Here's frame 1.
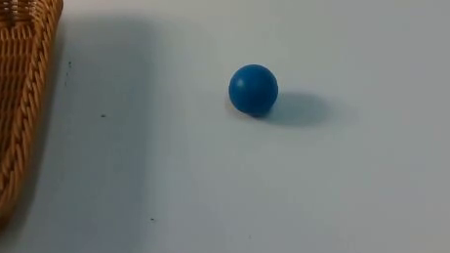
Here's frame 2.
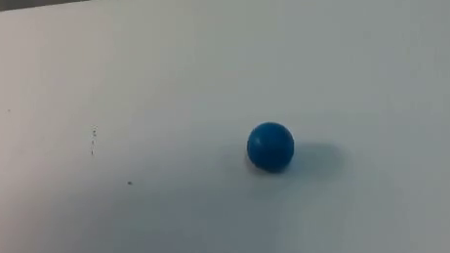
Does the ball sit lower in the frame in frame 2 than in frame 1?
yes

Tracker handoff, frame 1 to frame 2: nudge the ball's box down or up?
down

